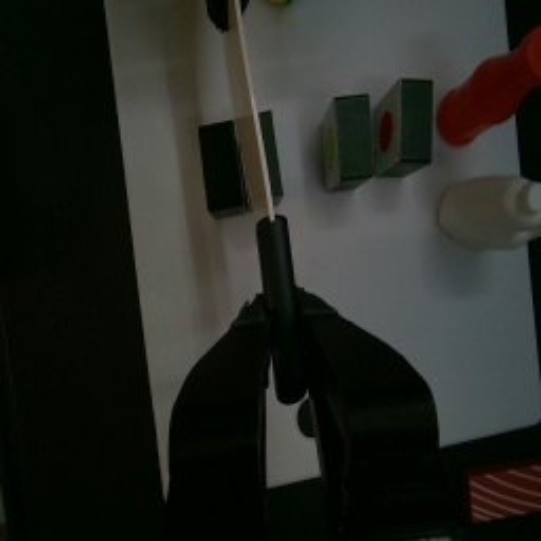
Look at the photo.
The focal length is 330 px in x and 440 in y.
in the picture how much farther away the surface at <421, 311> is than the surface at <182, 434>
I need it in cm. Return JSON.
=> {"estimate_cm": 16.7}
Work out how far the surface at <163, 256> is from the camera's viewpoint. I need it in cm. Return JSON.
=> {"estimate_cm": 22.3}
Determine the distance from the surface at <282, 30> to the surface at <282, 514>. I need it in cm. Return JSON.
=> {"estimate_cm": 25.3}
Could you check if the surface at <372, 299> is closer to the camera than 10 centimeters? Return JSON.
=> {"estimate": false}
The surface at <144, 328> closer than 10 centimeters to the lens? Return JSON.
=> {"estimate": false}
